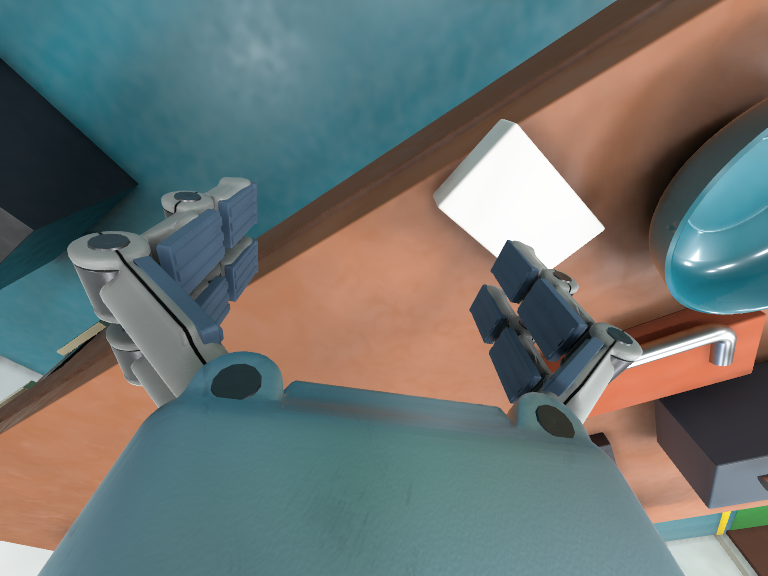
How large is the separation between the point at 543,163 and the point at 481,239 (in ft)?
0.18

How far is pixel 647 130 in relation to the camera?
0.18 m

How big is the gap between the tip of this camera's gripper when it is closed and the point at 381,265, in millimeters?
86

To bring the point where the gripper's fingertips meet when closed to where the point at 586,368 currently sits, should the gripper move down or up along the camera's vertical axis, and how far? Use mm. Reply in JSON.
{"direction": "down", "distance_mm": 39}

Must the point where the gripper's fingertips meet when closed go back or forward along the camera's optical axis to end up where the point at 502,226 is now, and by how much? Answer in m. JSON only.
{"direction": "forward", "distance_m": 0.041}

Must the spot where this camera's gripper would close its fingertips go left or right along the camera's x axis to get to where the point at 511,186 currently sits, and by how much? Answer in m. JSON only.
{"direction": "right", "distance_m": 0.080}

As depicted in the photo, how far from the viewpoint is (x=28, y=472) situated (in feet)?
1.48

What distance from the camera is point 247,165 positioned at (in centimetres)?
91.9

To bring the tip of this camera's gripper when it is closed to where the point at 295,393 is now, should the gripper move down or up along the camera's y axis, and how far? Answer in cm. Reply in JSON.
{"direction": "down", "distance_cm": 3.7}

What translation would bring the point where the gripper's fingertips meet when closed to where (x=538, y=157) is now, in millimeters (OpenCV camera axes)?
(91, -58, 16)

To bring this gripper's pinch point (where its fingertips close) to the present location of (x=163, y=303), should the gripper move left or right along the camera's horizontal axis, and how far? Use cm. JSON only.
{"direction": "left", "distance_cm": 4.4}

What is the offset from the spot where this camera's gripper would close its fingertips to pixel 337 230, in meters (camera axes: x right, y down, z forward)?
(-0.033, -0.026, 0.069)

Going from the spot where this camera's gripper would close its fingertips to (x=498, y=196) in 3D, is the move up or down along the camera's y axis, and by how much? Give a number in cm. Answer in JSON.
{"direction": "up", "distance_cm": 4.0}

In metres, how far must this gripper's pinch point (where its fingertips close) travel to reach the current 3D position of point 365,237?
0.07

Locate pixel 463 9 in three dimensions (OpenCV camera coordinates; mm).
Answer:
(197, -691, 711)

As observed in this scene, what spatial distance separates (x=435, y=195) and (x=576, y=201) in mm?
87

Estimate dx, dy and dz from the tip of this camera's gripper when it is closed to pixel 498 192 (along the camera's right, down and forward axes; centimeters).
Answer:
(7.3, -4.2, 2.7)

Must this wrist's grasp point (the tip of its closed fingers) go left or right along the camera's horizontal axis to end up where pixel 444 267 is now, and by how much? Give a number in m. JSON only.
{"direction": "right", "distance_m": 0.052}

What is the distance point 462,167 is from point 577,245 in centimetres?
9.8

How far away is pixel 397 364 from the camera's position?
12.10 inches
